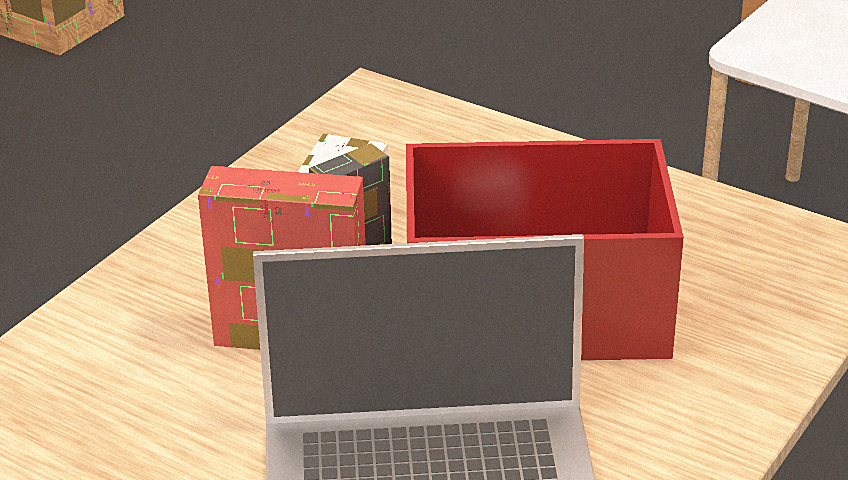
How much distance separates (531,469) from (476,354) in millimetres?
137

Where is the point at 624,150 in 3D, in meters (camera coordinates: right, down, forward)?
(0.236, -0.105, 2.026)

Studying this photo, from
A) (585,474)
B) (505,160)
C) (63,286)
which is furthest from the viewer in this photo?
(63,286)

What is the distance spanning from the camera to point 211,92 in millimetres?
3760

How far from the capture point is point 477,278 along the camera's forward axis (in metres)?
1.798

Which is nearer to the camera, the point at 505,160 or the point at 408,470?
the point at 408,470

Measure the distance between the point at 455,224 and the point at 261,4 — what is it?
2.121m

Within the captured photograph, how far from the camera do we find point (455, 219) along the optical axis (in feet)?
6.823

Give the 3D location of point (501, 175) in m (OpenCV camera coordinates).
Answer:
(0.092, -0.077, 2.044)

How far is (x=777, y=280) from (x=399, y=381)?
1.706 feet

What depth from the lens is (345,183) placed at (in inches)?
74.16

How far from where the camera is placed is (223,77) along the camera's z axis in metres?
3.812

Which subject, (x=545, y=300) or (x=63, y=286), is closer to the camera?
(x=545, y=300)

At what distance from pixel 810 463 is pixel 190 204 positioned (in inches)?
45.36

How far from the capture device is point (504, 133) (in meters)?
2.362

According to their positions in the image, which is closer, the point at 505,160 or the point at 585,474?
the point at 585,474

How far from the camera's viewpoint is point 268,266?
5.819ft

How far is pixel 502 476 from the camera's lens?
70.60 inches

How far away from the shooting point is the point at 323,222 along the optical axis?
1.866m

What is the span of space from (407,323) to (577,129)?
185.9 centimetres

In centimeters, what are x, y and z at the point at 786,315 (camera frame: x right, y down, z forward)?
(42.7, 8.9, 202.7)

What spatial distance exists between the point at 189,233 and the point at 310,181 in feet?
1.123

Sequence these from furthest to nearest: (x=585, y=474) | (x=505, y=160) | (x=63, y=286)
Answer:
(x=63, y=286) > (x=505, y=160) > (x=585, y=474)
